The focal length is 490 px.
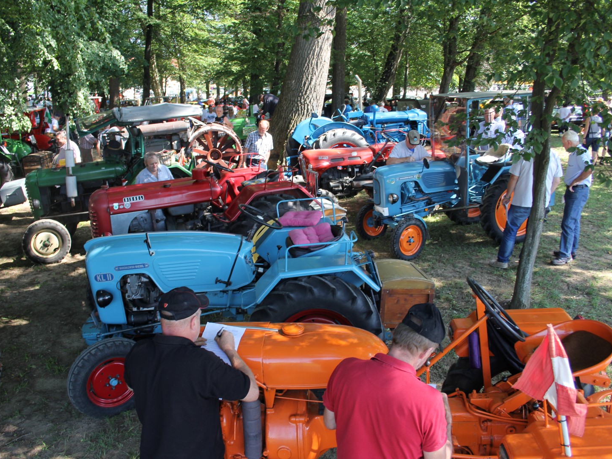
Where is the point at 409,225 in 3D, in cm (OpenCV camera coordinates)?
(129, -5, 616)

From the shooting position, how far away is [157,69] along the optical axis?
2538 cm

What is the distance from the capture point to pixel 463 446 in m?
2.67

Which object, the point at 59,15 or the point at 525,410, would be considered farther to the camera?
the point at 59,15

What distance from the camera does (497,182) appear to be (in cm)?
650

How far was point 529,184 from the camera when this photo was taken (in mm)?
5467

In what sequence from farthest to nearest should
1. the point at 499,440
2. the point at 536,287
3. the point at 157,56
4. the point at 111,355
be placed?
the point at 157,56
the point at 536,287
the point at 111,355
the point at 499,440

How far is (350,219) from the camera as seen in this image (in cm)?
802

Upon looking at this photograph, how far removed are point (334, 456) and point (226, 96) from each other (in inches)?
1110

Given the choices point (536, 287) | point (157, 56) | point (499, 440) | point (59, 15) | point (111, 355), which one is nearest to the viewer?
point (499, 440)

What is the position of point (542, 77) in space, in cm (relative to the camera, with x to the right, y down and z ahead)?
(168, -108, 354)

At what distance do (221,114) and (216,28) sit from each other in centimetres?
629

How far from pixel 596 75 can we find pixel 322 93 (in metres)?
6.82

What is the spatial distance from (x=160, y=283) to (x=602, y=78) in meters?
3.46

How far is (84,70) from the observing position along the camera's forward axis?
379 inches

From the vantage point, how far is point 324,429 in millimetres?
2559

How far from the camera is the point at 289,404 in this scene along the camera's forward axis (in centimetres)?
263

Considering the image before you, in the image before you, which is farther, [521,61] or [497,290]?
[497,290]

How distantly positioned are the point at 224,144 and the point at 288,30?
5.42m

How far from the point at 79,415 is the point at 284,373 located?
6.01 ft

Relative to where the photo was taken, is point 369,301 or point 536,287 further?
point 536,287

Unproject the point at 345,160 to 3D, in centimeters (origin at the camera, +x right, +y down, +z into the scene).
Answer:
(70, -123, 879)

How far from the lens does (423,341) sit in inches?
74.5
